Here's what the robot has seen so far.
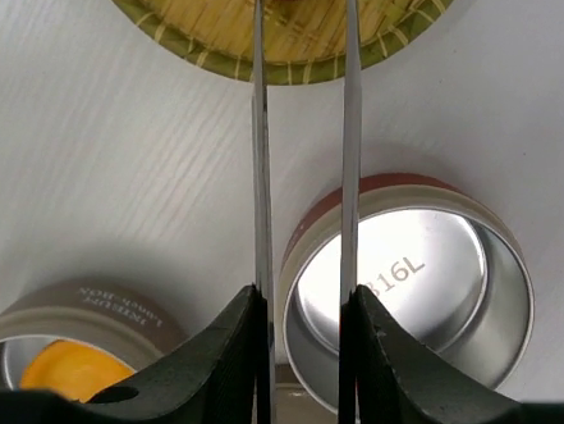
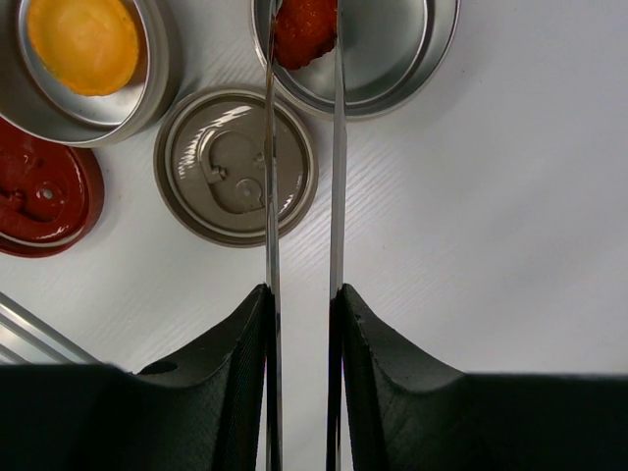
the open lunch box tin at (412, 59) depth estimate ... 24.9 cm
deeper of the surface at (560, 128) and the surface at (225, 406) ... the surface at (560, 128)
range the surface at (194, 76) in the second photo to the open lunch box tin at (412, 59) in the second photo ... 14.7 cm
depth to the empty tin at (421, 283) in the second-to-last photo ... 25.6 cm
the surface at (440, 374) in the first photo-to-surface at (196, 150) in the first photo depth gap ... 16.8 cm
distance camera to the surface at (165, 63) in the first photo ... 23.7 cm
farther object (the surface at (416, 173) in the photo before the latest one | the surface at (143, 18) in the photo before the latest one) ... the surface at (416, 173) in the photo before the latest one
